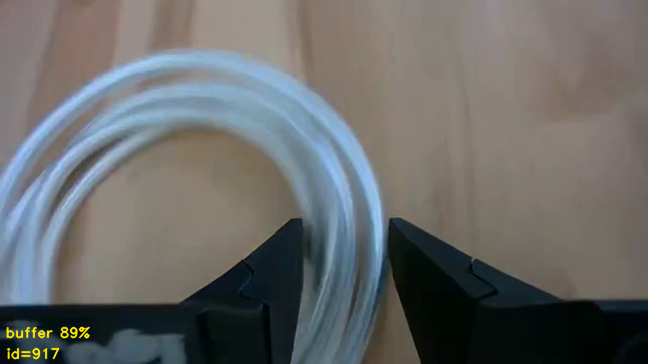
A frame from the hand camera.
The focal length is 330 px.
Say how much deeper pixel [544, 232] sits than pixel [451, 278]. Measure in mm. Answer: It's 32 millimeters farther away.
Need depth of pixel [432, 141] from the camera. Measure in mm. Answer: Roughly 117 millimeters from the viewpoint.
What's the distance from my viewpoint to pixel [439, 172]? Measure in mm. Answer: About 114 millimeters from the camera.
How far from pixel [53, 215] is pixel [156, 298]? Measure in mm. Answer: approx 62 millimeters
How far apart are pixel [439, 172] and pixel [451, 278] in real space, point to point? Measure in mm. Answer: I get 51 millimeters.
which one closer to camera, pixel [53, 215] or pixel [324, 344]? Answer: Pixel [324, 344], it seems.
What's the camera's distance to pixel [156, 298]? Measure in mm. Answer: I'd say 120 millimeters.
